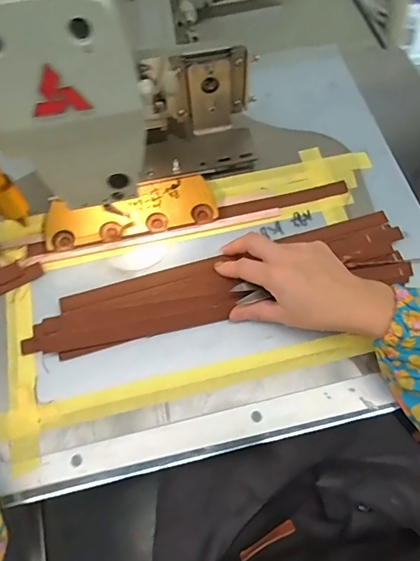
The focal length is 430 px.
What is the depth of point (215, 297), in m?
0.415
